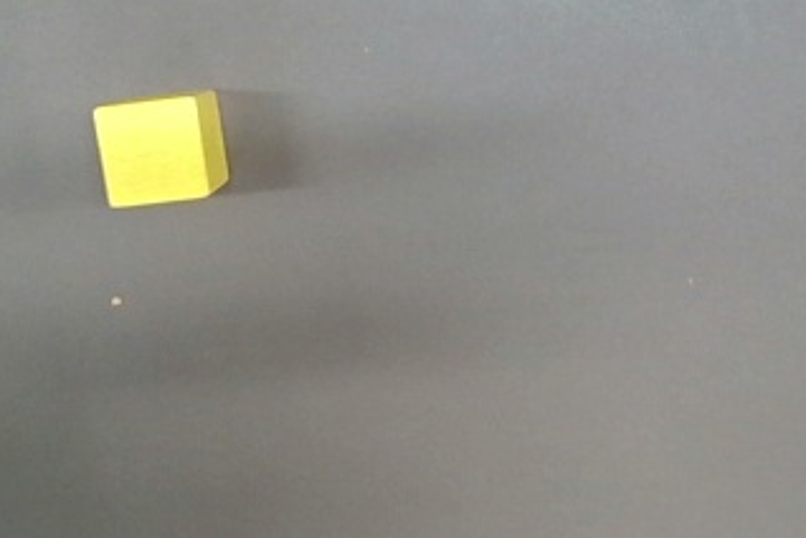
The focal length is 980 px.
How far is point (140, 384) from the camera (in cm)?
54.8
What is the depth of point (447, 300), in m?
0.535
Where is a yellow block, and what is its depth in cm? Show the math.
Pixel: (160, 143)
Edge pixels: (156, 100), (167, 201)
Size in the image = √((167 − 156)² + (201 − 100)²) = 102 px
Actual size ≈ 4.8 cm
Depth = focal length × actual size ÷ size in the image = 980 × 4.8 ÷ 102 = 46.1 cm
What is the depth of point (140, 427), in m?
0.552
